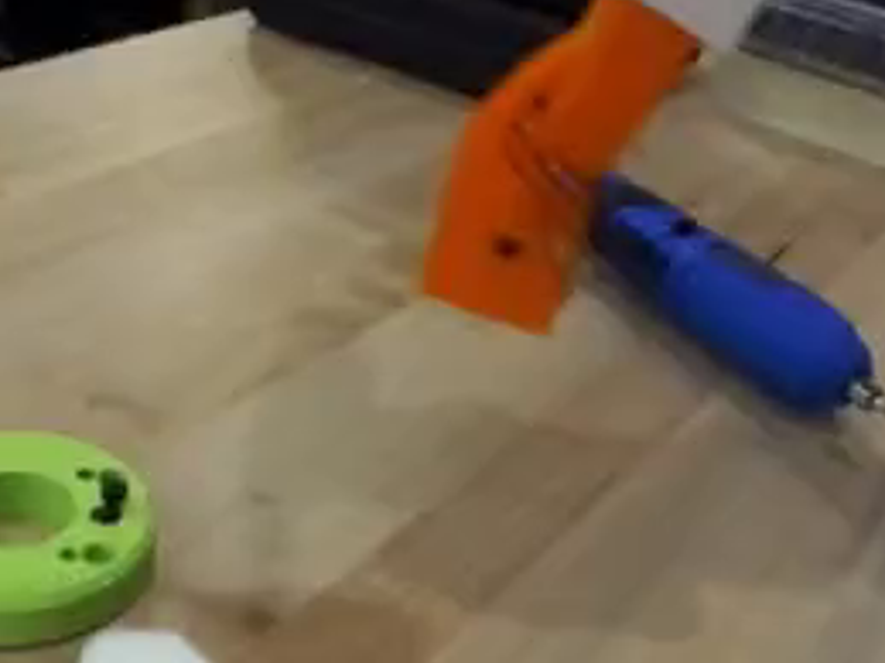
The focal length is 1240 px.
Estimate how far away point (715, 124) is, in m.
0.829
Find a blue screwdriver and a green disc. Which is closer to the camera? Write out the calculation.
Blue screwdriver: at (715, 292), depth ≈ 56.1 cm
Green disc: at (8, 524), depth ≈ 40.8 cm
Compare the depths: 40.8 < 56.1
Answer: green disc
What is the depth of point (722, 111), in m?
0.857
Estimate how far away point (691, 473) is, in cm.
50.2
